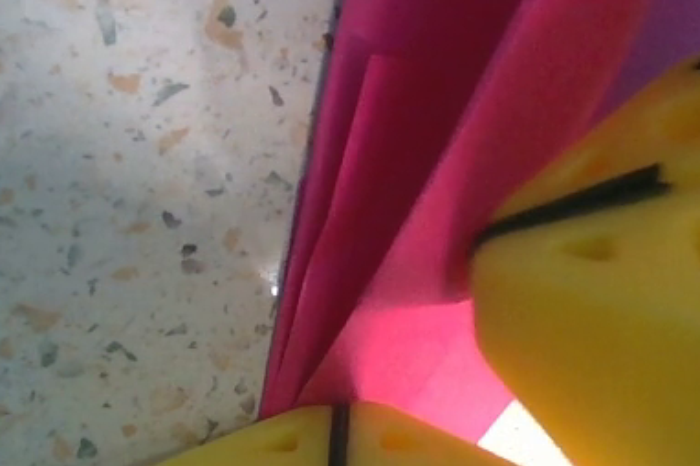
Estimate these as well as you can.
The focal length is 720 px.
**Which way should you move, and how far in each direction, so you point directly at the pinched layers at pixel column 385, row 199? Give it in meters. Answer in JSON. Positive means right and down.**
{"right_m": 0.006, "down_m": -0.031}

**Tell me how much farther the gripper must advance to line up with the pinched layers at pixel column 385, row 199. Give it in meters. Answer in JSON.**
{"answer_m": 0.010}

